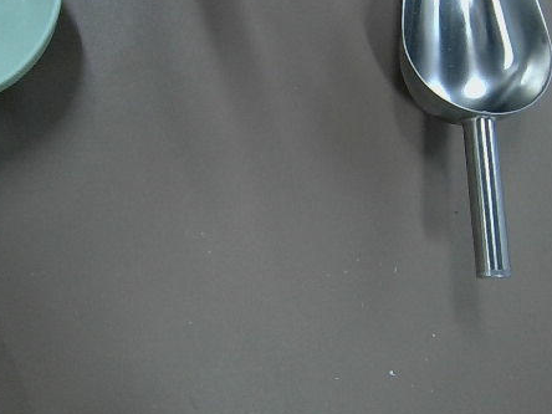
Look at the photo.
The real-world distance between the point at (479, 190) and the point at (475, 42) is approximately 9.9 centimeters.
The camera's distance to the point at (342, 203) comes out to 37.1 centimeters.
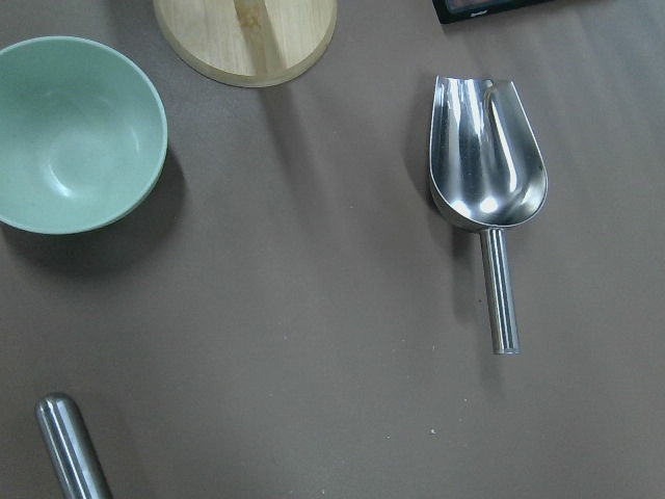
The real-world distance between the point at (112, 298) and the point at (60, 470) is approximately 12.0 centimeters.
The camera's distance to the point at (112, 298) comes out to 35.8 centimeters.
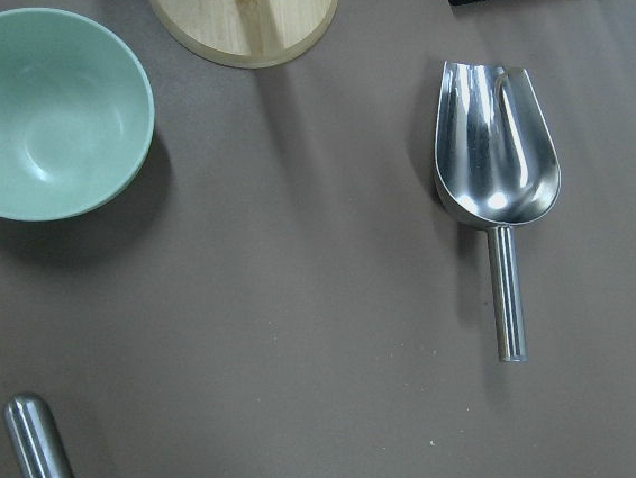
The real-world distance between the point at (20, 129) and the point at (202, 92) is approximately 12.6 centimeters.
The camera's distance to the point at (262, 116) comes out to 39.7 centimeters.
